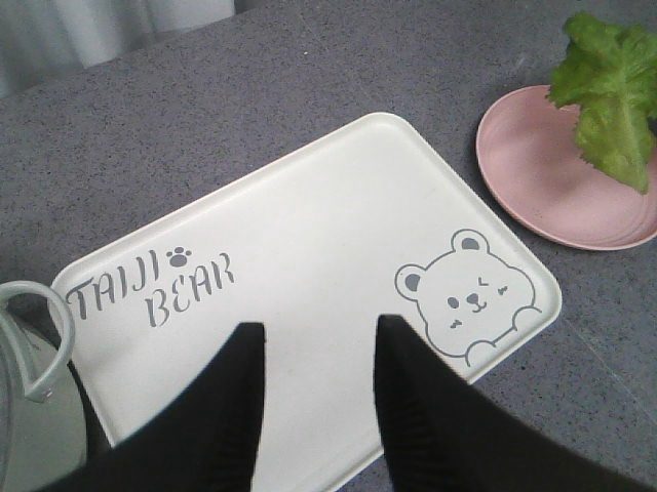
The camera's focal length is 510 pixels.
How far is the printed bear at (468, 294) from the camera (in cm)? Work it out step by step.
Physical size ≈ 8.5 cm
Edge pixels: (440, 255), (500, 338)
Apparent size = √((500 − 440)² + (338 − 255)²) = 102 px
Depth = focal length × physical size / apparent size = 510 × 8.5 / 102 = 42.5 cm
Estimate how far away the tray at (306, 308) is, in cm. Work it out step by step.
Physical size ≈ 26.2 cm
Edge pixels: (241, 179), (379, 454)
Apparent size = √((379 − 241)² + (454 − 179)²) = 308 px
Depth = focal length × physical size / apparent size = 510 × 26.2 / 308 = 43.4 cm
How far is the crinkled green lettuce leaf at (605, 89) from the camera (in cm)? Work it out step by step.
Physical size ≈ 11.5 cm
Edge pixels: (595, 165), (615, 24)
Apparent size = √((615 − 595)² + (165 − 24)²) = 142 px
Depth = focal length × physical size / apparent size = 510 × 11.5 / 142 = 41.3 cm
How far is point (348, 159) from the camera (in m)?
0.501
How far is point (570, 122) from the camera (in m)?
0.537
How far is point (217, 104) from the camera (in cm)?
53.0
